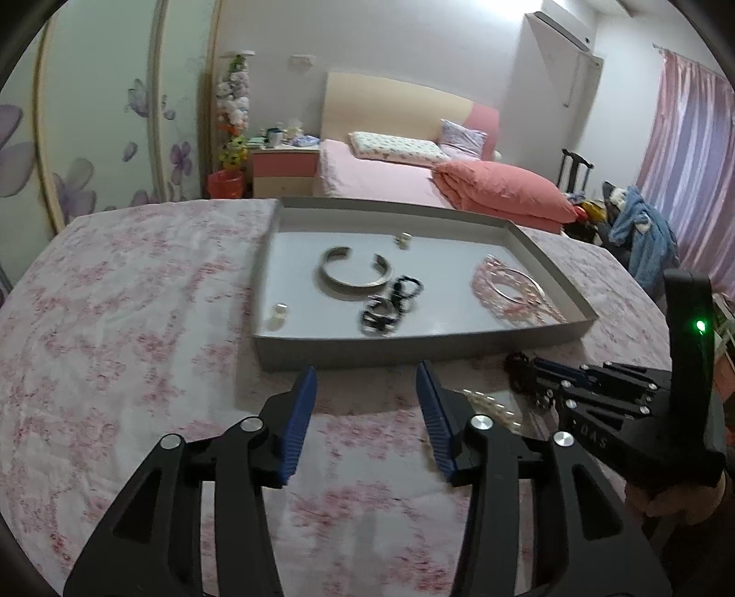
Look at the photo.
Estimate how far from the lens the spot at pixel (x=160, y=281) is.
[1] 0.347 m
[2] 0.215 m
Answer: 2
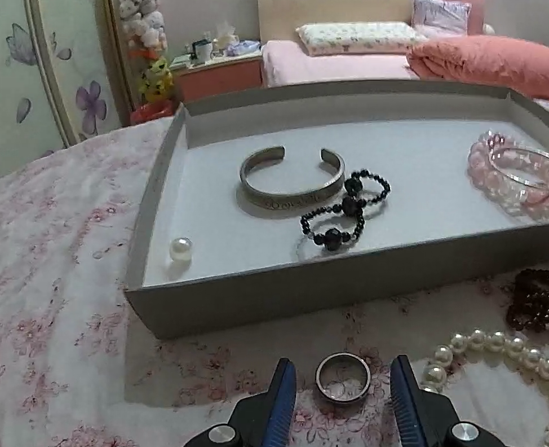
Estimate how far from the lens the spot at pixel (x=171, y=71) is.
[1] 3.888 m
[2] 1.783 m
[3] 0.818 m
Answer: 2
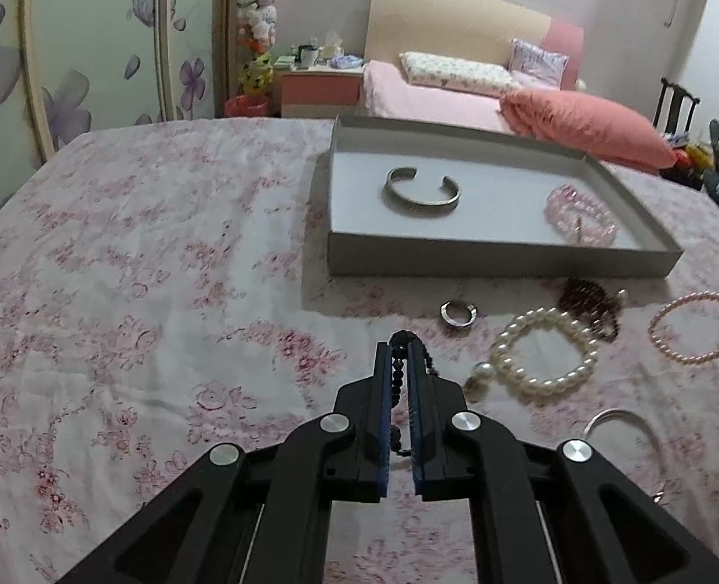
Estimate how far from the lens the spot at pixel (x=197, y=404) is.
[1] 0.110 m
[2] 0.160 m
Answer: 2
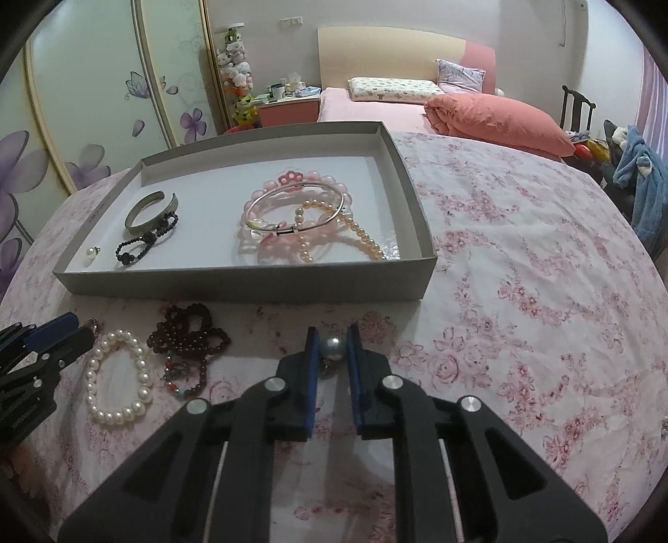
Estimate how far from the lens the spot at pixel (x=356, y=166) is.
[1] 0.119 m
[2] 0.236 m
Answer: 2
